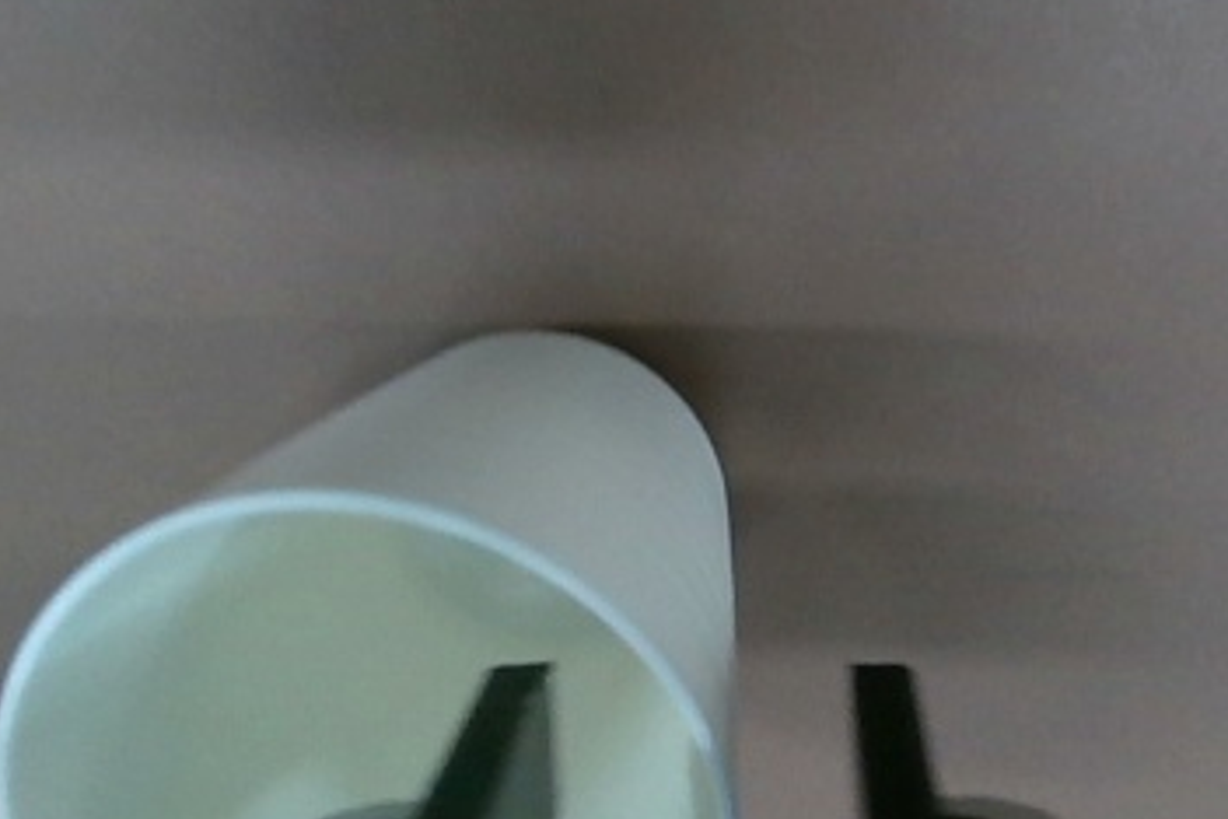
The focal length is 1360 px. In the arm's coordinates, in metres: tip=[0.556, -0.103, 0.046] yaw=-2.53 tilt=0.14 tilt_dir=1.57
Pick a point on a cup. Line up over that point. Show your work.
Cup: at (379, 673)
Going straight down, the gripper lands at: (698, 733)
Error right in the picture ≈ -0.048 m
Error up in the picture ≈ -0.006 m (measured parallel to the ground, though from here the point appears above the landing spot)
Picture right, in the arm's axes = (cos(yaw), sin(yaw)) = (cos(-2.53), sin(-2.53)) = (-0.819, -0.574)
Picture up, in the arm's axes = (-sin(yaw), cos(yaw)) = (0.574, -0.819)
Move = error right × picture right + error up × picture up = -0.048 × (-0.819, -0.574) + (-0.006) × (0.574, -0.819) = (0.036, 0.032) m
New position = tip + move = (0.556, -0.103) + (0.036, 0.032) = (0.592, -0.071) m
Length of the move = √(0.036² + 0.032²) = 0.048 m
Lined up already (within 0.02 m)? 0.048 ≥ 0.02, so no
